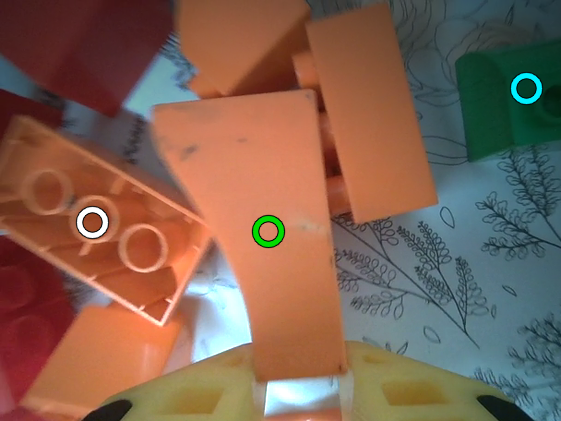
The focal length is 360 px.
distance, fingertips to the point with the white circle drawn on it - 7.0 cm
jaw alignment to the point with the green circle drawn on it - left: 0.8 cm, up: 3.6 cm
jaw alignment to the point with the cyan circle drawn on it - right: 5.1 cm, up: 6.5 cm
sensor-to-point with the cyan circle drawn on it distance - 8.1 cm
